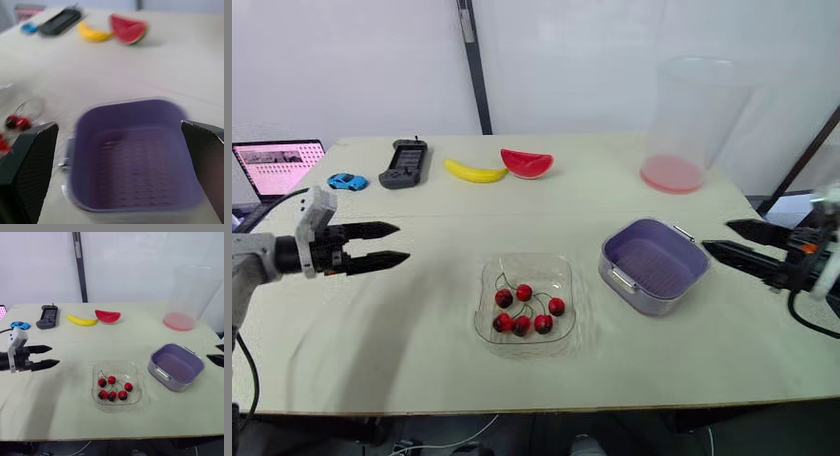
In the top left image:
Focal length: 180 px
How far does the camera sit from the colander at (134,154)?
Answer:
around 27.6 cm
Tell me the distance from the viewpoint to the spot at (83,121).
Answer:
around 24.7 cm
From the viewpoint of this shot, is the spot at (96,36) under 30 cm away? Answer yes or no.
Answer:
no
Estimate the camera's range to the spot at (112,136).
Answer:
around 28.3 cm
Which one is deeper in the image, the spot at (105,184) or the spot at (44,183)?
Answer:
the spot at (105,184)
